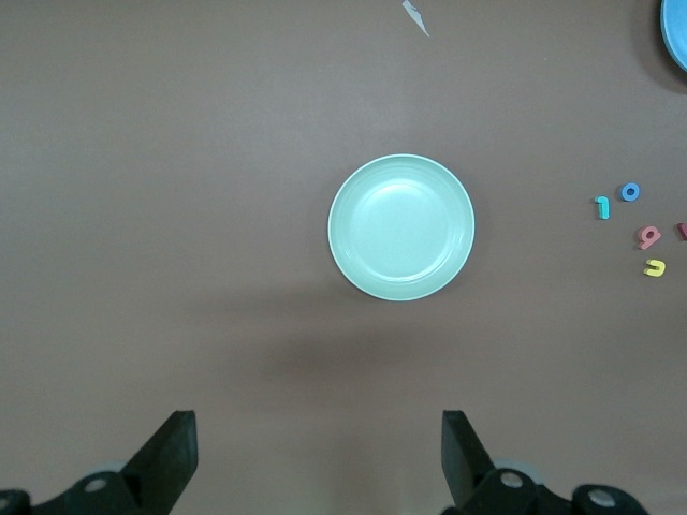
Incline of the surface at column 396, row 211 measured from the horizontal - 1°
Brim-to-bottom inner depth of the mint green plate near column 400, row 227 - 1.8 cm
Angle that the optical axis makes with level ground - 82°
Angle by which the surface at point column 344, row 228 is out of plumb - 66°
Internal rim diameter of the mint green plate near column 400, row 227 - 18.4 cm
